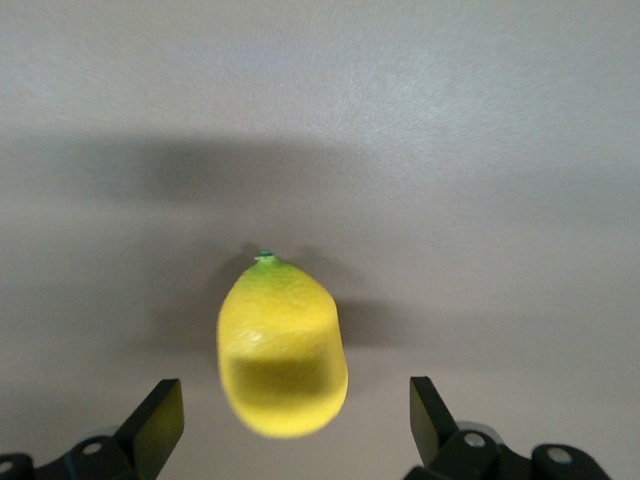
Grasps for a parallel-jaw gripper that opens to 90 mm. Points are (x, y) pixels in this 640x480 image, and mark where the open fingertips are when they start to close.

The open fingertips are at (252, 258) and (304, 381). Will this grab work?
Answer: No

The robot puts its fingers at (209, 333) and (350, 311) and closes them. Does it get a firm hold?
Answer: Yes

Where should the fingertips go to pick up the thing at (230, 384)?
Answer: [[199, 324], [372, 349]]

